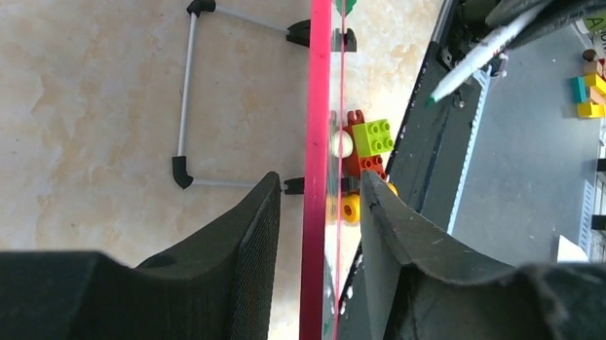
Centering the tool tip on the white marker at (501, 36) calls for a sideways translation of four inches to the right.
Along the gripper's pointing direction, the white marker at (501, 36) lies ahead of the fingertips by four inches.
